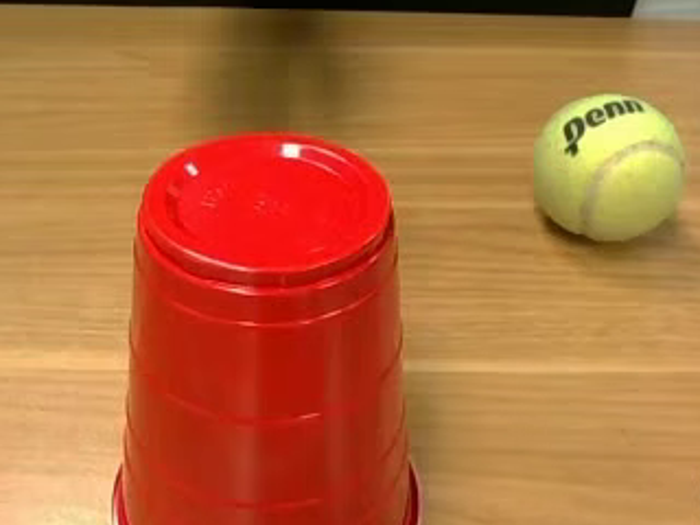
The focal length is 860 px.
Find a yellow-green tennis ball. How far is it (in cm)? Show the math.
Location: (607, 160)
Edges: (534, 167), (683, 167)
Size in the image = 683 − 534 = 149 px
Physical size ≈ 6.1 cm
Depth = focal length × physical size ÷ size in the image = 860 × 6.1 ÷ 149 = 35.2 cm
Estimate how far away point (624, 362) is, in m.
0.32
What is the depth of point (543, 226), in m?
0.40
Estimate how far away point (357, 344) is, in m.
0.21
